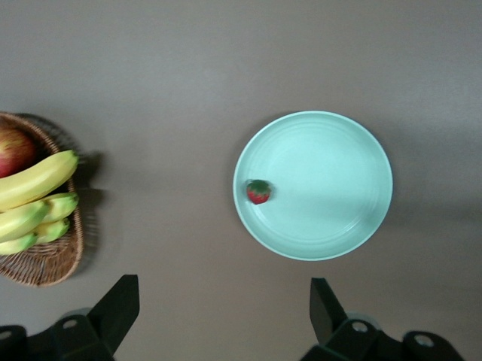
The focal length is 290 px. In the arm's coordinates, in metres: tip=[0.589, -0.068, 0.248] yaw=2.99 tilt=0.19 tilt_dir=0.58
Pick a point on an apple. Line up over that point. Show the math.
Apple: at (13, 149)
Going straight down, the gripper lands at: (260, 193)
Offset right in the picture ≈ -0.325 m
Offset up in the picture ≈ 0.064 m
Picture right, in the arm's axes = (cos(yaw), sin(yaw)) = (cos(2.99), sin(2.99)) = (-0.989, 0.151)
Picture up, in the arm's axes = (-sin(yaw), cos(yaw)) = (-0.151, -0.989)
Move = offset right · picture right + offset up · picture up = -0.325 · (-0.989, 0.151) + 0.064 · (-0.151, -0.989) = (0.312, -0.112) m
Goal = tip + move = (0.589, -0.068) + (0.312, -0.112) = (0.901, -0.180) m
Distance to move = √(0.312² + (-0.112)²) = 0.331 m
Lined up to begin with (within 0.02 m)? 0.331 ≥ 0.02, so no
